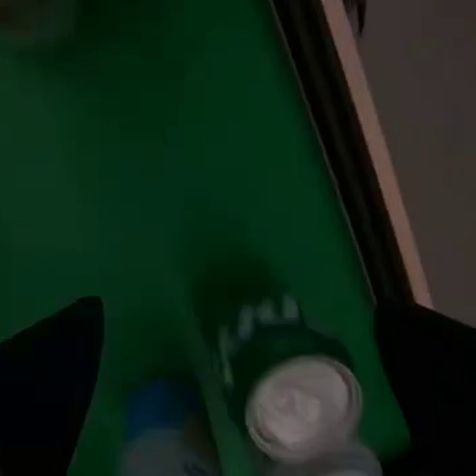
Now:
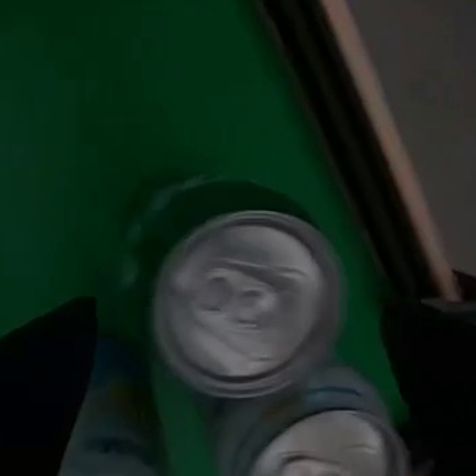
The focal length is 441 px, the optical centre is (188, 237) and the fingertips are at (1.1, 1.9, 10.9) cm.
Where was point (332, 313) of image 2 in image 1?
[353, 415]
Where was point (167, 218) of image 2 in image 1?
[256, 349]
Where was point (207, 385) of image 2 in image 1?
[267, 448]
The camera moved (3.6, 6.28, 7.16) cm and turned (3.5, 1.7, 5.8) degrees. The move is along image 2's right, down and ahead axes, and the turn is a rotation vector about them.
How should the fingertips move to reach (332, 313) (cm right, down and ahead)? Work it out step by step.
Same point in image 1: (353, 415)
Lens distortion: small
With the camera's turn undone = (353, 415) rotated by (-3.5, -1.7, -5.8) degrees = (361, 427)
Disparity in y = 427 − 313 = 114 px
Pixels from centre = 427 − 237 = 190 px
Depth = (focal length × move down − pixels from centre × move ahead) / disparity = (441 × 6.28 − 190 × 7.16) / 114 = (2769.48 − 1360.4) / 114 = 1409.08 / 114 = 12.4 cm
Right of the camera = (x − centre x) × depth / focal length = (332 − 188) × 12.4 / 441 = 4.0 cm
Down from the camera = (y − centre y) × depth / focal length = (313 − 237) × 12.4 / 441 = 2.1 cm
Offset = (right, down, depth) − fingertips = (4.0, 2.1, 12.4) − (1.1, 1.9, 10.9) = (2.9, 0.2, 1.5) cm
If I closed now, would that point be between the fingertips? maybe
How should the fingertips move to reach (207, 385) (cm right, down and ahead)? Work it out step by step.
Same point in image 1: (267, 448)
Lens distortion: small
With the camera's turn undone = (267, 448) rotated by (-3.5, -1.7, -5.8) degrees = (279, 472)
Disparity in y = 472 − 385 = 87 px
Pixels from centre = 472 − 237 = 235 px
Depth = (focal length × move down − pixels from centre × move ahead) / disparity = (441 × 6.28 − 235 × 7.16) / 87 = (2769.48 − 1682.6) / 87 = 1086.88 / 87 = 12.5 cm
Right of the camera = (x − centre x) × depth / focal length = (207 − 188) × 12.5 / 441 = 0.5 cm
Down from the camera = (y − centre y) × depth / focal length = (385 − 237) × 12.5 / 441 = 4.2 cm
Offset = (right, down, depth) − fingertips = (0.5, 4.2, 12.5) − (1.1, 1.9, 10.9) = (-0.6, 2.3, 1.6) cm
If I closed now, would that point be between the fingertips? no
